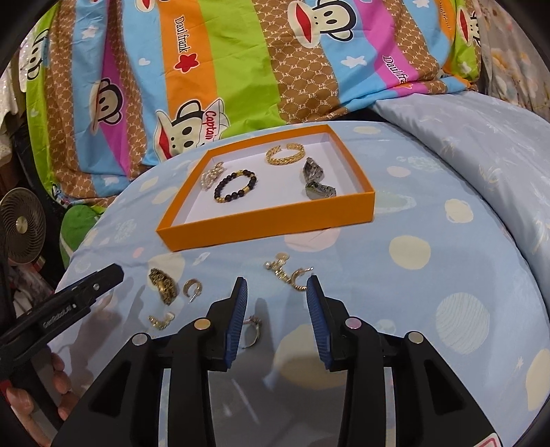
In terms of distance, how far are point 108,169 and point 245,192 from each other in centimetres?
56.8

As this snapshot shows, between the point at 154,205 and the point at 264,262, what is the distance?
0.796 feet

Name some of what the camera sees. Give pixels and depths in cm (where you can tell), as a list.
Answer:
- small fan [21,225]
- orange tray [272,220]: 17.9 cm
- striped monkey-print blanket [241,62]: 40.5 cm
- gold hoop earring [191,288]
- blue planet-print quilt [409,251]: 14.5 cm
- gold braided bangle [285,154]

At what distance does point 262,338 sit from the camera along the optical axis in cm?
12.8

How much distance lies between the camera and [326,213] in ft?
0.567

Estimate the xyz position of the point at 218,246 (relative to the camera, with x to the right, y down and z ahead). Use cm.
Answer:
(-5.6, 1.5, 19.9)

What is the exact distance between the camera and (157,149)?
47.7cm

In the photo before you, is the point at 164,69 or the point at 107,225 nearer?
the point at 107,225

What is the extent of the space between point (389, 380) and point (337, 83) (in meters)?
0.513

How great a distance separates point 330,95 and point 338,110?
3.9 cm

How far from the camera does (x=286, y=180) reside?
0.261m

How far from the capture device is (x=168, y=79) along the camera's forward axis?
40.2 cm

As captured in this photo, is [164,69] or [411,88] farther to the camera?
[164,69]

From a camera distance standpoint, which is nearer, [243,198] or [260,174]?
[243,198]

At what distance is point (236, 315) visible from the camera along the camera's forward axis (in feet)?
0.297

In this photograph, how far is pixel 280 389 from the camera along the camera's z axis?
0.100 metres

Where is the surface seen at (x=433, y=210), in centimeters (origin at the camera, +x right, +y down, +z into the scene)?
(15.4, -2.1, 16.6)

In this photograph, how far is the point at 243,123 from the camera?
0.434 meters
